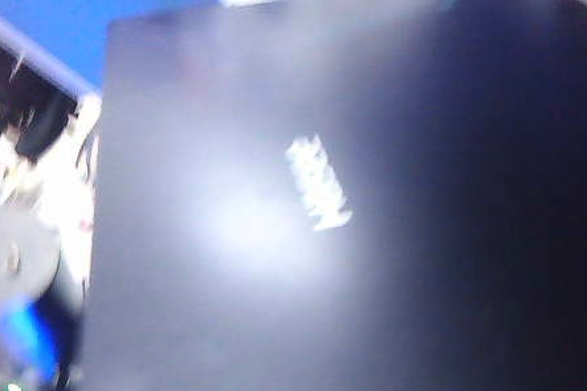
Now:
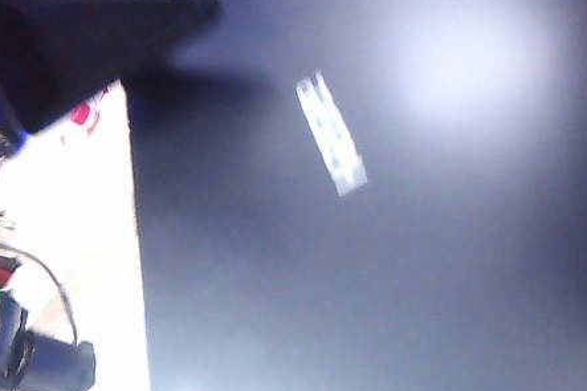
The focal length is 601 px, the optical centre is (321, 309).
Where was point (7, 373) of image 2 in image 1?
out of view
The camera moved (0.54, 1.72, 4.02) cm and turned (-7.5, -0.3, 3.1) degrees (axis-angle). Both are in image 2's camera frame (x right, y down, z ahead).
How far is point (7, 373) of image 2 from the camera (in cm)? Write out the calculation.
Same point in image 1: out of view, so can't triangulate
Depth by eye ~ 48.5 cm
